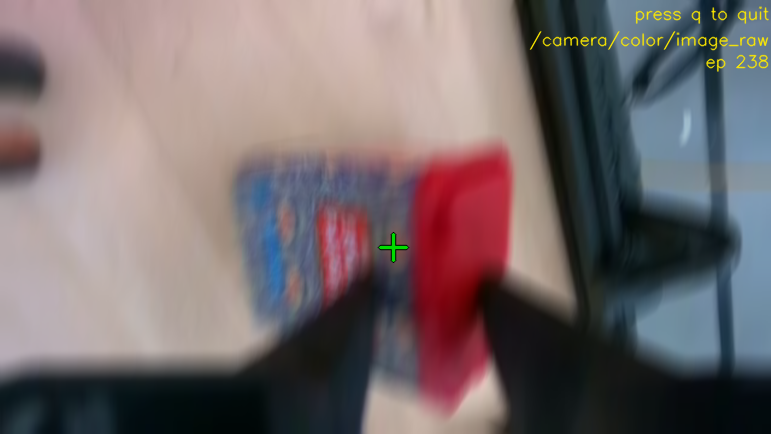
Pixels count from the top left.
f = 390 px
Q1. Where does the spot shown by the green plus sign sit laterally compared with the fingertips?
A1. left: 0.9 centimetres

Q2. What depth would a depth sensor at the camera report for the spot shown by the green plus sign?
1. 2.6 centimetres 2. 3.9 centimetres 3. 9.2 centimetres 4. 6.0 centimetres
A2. 3

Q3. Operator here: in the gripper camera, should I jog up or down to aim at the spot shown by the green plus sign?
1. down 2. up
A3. 2

